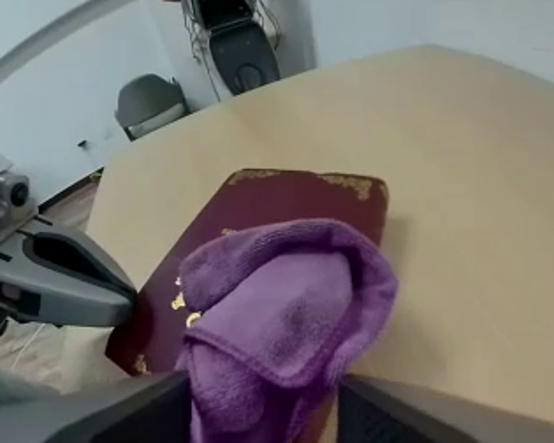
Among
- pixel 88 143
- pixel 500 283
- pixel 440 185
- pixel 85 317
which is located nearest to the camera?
pixel 85 317

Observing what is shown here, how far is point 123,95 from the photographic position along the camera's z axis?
4.520 feet

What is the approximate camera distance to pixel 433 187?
274 mm

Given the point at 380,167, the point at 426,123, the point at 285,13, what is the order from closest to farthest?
the point at 380,167 → the point at 426,123 → the point at 285,13

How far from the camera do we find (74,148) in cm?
208.3

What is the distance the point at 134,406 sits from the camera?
55mm

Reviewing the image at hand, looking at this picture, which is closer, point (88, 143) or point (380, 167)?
point (380, 167)

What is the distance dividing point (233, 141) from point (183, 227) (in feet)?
0.68

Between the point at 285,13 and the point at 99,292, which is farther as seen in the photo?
the point at 285,13

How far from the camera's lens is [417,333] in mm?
172

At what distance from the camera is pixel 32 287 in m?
0.12

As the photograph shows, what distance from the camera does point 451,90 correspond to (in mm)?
443

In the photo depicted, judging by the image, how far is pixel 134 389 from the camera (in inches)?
2.55

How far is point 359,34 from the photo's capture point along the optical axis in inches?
39.22

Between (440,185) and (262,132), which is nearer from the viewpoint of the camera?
(440,185)

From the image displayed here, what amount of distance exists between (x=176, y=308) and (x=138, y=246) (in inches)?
6.53

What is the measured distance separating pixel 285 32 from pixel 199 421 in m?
1.94

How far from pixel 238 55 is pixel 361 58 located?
83.2 cm

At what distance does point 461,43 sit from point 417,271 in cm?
81.6

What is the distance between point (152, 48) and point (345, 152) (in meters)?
2.38

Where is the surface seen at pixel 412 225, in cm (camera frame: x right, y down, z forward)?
(13.2, 0.3, 24.3)

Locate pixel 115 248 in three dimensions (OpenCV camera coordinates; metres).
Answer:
(-0.214, 0.033, 0.309)

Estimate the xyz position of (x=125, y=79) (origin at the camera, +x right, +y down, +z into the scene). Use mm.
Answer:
(-1294, -1273, 1970)
